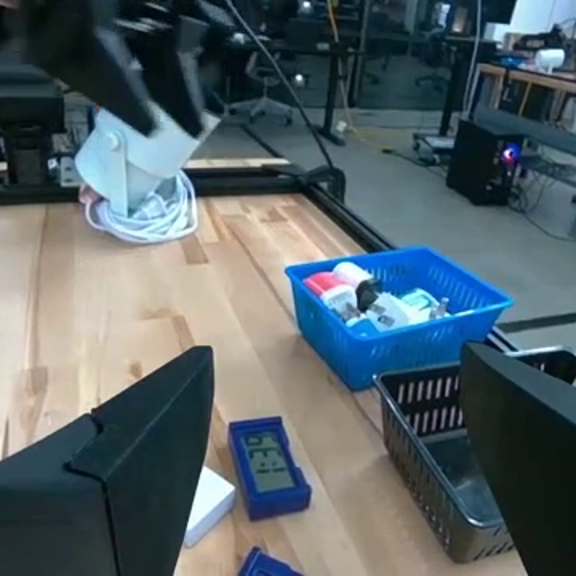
The gripper needs to line up with the blue bin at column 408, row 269; what side-to-side move does that take? Answer in cm. Reply in plain English.
About 9.1cm to the right, I think.
Report the distance the blue bin lies ahead of the fingertips along the gripper's heading. Answer in cm. Reply in plain English.
It's 36.6cm.
